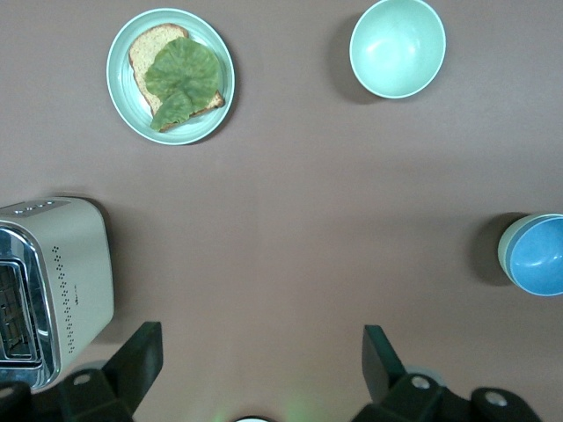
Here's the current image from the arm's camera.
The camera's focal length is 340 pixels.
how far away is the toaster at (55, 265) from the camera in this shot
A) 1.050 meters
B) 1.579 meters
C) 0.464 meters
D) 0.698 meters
C)
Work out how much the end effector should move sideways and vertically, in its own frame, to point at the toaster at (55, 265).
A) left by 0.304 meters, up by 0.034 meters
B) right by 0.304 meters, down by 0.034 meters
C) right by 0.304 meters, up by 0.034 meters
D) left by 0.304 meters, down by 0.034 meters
D)
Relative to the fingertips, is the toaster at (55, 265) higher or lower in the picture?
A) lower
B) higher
B)
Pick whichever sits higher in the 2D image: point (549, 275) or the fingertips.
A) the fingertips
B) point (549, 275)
B)
